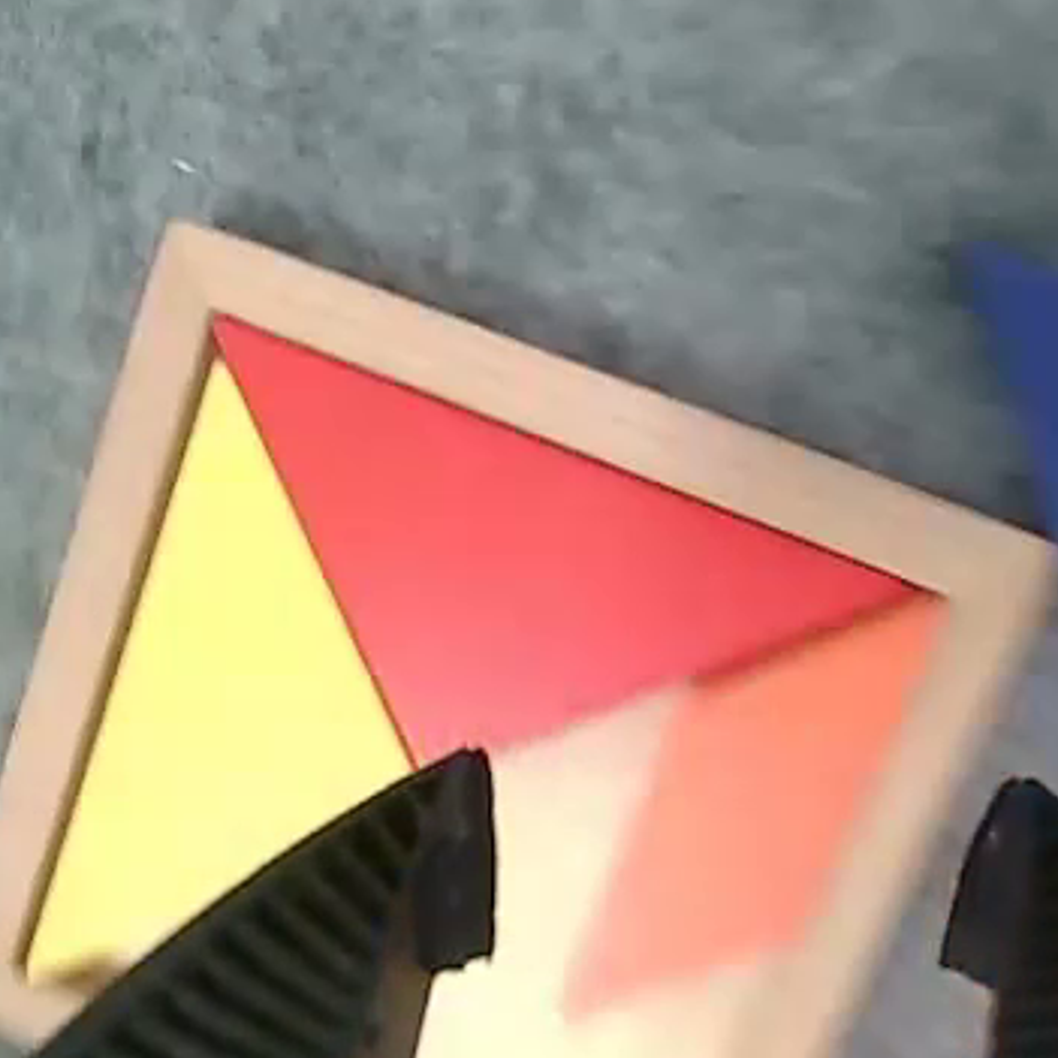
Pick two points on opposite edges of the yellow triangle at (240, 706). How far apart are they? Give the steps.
True span: about 4.4 cm
Endpoints: (119, 668), (406, 759)
Span in the image = sqrt((406 - 119)^2 + (759 - 668)^2) = 301 px
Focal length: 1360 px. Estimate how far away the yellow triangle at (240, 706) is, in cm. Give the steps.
Depth = focal length * true span / span in the image = 1360 * 4.4 / 301 = 19.9 cm
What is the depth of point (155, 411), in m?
0.19
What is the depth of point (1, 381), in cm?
19.9
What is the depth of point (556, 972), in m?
0.19
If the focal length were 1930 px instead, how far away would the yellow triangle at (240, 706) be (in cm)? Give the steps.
Depth = focal length * true span / span in the image = 1930 * 4.4 / 301 = 28.2 cm
